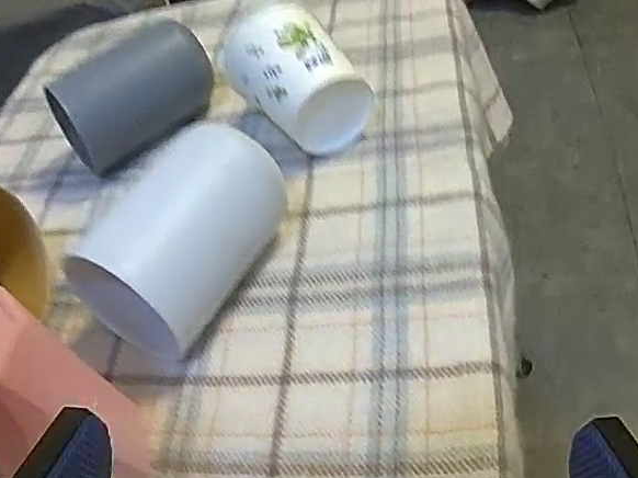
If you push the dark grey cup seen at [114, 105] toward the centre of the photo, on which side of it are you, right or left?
left
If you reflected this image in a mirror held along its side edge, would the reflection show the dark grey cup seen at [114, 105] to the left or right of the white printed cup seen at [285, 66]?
right
